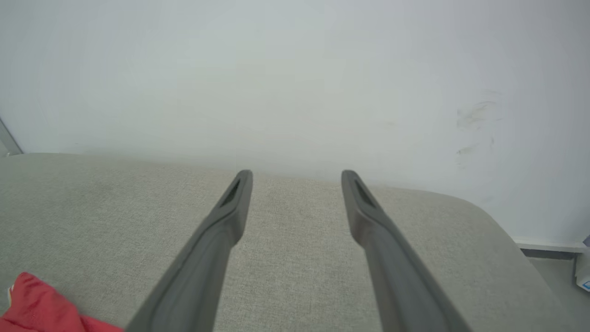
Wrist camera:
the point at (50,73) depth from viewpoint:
57.8 centimetres
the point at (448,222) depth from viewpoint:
36.6 centimetres
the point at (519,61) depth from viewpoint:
43.6 centimetres
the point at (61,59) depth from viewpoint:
55.4 centimetres
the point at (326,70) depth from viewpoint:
49.4 centimetres
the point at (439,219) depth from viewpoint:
36.9 centimetres
